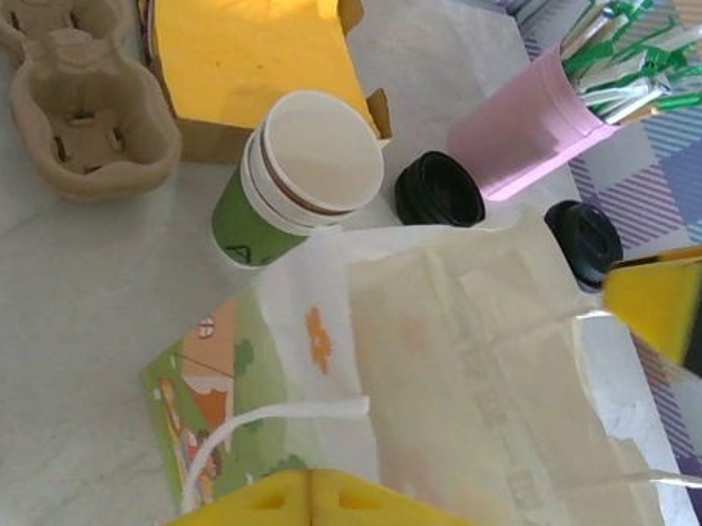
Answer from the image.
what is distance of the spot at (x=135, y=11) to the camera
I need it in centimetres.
51.0
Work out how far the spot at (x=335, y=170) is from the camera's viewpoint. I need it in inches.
15.5
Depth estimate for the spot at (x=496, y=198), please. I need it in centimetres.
69.5
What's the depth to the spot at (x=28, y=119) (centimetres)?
38.0
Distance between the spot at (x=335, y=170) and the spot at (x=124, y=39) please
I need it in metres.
0.204
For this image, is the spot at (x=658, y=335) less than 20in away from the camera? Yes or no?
Yes.
